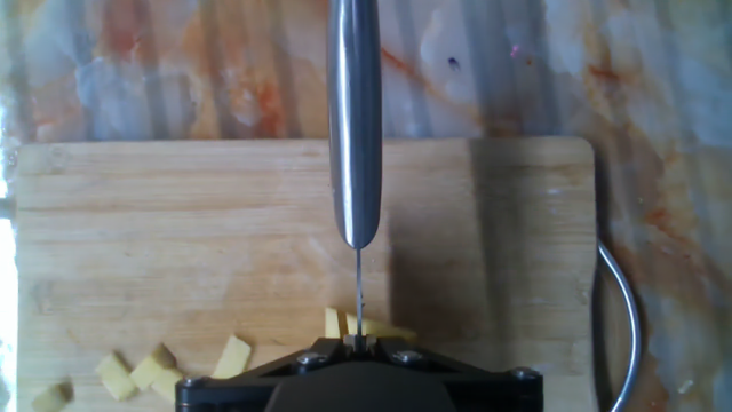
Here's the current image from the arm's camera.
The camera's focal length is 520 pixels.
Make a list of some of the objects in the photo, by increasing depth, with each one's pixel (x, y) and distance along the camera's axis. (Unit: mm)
yellow potato piece: [165, 382], 290 mm
yellow potato piece: [112, 372], 293 mm
yellow potato piece: [160, 359], 293 mm
yellow potato piece: [235, 357], 293 mm
yellow potato piece: [336, 325], 294 mm
yellow potato piece: [378, 329], 294 mm
wooden cutting board: [484, 250], 299 mm

